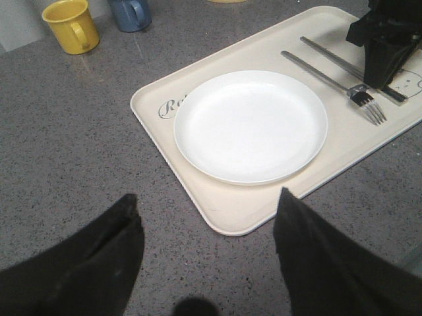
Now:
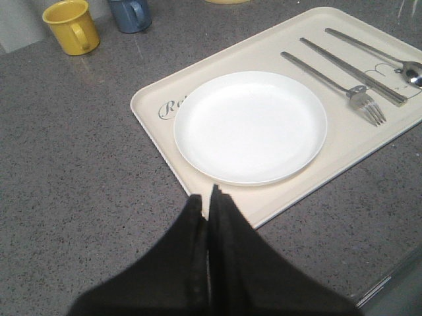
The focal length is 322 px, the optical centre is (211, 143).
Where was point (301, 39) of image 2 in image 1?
[301, 38]
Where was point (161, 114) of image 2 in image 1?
[161, 114]
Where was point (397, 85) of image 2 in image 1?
[397, 85]
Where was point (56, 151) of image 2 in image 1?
[56, 150]
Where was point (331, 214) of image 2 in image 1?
[332, 214]
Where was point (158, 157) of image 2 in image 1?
[158, 156]
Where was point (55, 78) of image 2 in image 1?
[54, 77]
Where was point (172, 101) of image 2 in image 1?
[172, 100]
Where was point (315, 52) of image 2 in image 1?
[315, 52]
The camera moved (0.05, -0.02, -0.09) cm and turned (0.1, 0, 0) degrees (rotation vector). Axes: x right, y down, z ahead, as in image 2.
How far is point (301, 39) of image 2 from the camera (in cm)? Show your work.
Same point in image 1: (301, 38)
Lens distortion: small
Without the rotation = (301, 38) rotated by (-0.1, 0, 0) degrees = (301, 39)
Shift in x = 301 - 301 = 0 px, too small to triangulate
Depth by eye ≈ 51.5 cm
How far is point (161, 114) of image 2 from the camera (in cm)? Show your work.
Same point in image 1: (161, 114)
Lens distortion: small
Without the rotation = (161, 114) rotated by (-0.1, 0, 0) degrees = (161, 115)
Shift in y = 115 - 114 = 1 px, too small to triangulate
Depth by eye ≈ 44.5 cm
